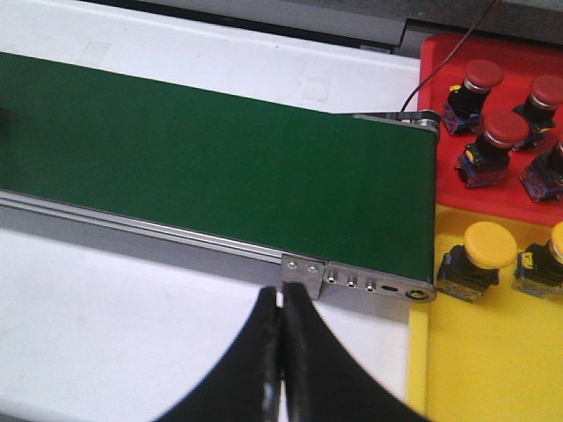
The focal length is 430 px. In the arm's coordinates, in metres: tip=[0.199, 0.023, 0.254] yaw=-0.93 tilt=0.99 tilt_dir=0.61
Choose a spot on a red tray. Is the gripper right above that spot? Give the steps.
Red tray: at (507, 200)
Spot straight below the gripper: below the image
Gap right in the image ≈ 0.227 m
Gap up in the image ≈ 0.210 m
Image right, in the arm's axes = (cos(yaw), sin(yaw)) = (cos(-0.93), sin(-0.93)) = (0.598, -0.802)
Image up, in the arm's axes = (-sin(yaw), cos(yaw)) = (0.802, 0.598)
Move = gap right × image right + gap up × image up = 0.227 × (0.598, -0.802) + 0.210 × (0.802, 0.598) = (0.304, -0.056) m
Goal = tip + move = (0.199, 0.023) + (0.304, -0.056) = (0.503, -0.033) m
Length of the move = √(0.304² + (-0.056)²) = 0.309 m
Lined up (within 0.02 m)? 0.309 ≥ 0.02, so no
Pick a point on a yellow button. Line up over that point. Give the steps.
Yellow button: at (489, 243)
Spot straight below the gripper: below the image
Gap right in the image ≈ 0.152 m
Gap up in the image ≈ 0.117 m
Image right, in the arm's axes = (cos(yaw), sin(yaw)) = (cos(-0.93), sin(-0.93)) = (0.598, -0.802)
Image up, in the arm's axes = (-sin(yaw), cos(yaw)) = (0.802, 0.598)
Move = gap right × image right + gap up × image up = 0.152 × (0.598, -0.802) + 0.117 × (0.802, 0.598) = (0.185, -0.052) m
Goal = tip + move = (0.199, 0.023) + (0.185, -0.052) = (0.384, -0.029) m
Length of the move = √(0.185² + (-0.052)²) = 0.192 m
Lined up before moving (within 0.02 m)? 0.192 ≥ 0.02, so no
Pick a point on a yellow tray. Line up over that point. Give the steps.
Yellow tray: at (486, 358)
Spot straight below the gripper: below the image
Gap right in the image ≈ 0.164 m
Gap up in the image ≈ 0.060 m
Image right, in the arm's axes = (cos(yaw), sin(yaw)) = (cos(-0.93), sin(-0.93)) = (0.598, -0.802)
Image up, in the arm's axes = (-sin(yaw), cos(yaw)) = (0.802, 0.598)
Move = gap right × image right + gap up × image up = 0.164 × (0.598, -0.802) + 0.060 × (0.802, 0.598) = (0.146, -0.096) m
Goal = tip + move = (0.199, 0.023) + (0.146, -0.096) = (0.345, -0.073) m
Length of the move = √(0.146² + (-0.096)²) = 0.175 m
Lined up before moving (within 0.02 m)? 0.175 ≥ 0.02, so no
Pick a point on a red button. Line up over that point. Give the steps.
Red button: at (484, 74)
Spot straight below the gripper: below the image
Gap right in the image ≈ 0.200 m
Gap up in the image ≈ 0.302 m
Image right, in the arm's axes = (cos(yaw), sin(yaw)) = (cos(-0.93), sin(-0.93)) = (0.598, -0.802)
Image up, in the arm's axes = (-sin(yaw), cos(yaw)) = (0.802, 0.598)
Move = gap right × image right + gap up × image up = 0.200 × (0.598, -0.802) + 0.302 × (0.802, 0.598) = (0.362, 0.020) m
Goal = tip + move = (0.199, 0.023) + (0.362, 0.020) = (0.561, 0.043) m
Length of the move = √(0.362² + 0.020²) = 0.363 m
Lined up before moving (within 0.02 m)? 0.363 ≥ 0.02, so no
